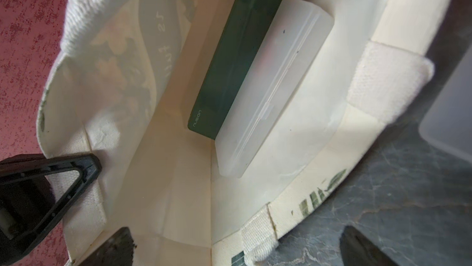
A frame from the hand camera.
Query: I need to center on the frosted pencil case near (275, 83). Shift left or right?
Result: Pretty sure it's right.
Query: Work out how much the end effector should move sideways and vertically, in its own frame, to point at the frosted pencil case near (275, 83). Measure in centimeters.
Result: Move 4.2 centimeters to the right and 2.3 centimeters up.
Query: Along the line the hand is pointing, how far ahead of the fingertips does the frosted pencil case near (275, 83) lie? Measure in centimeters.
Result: 15.1 centimeters more.
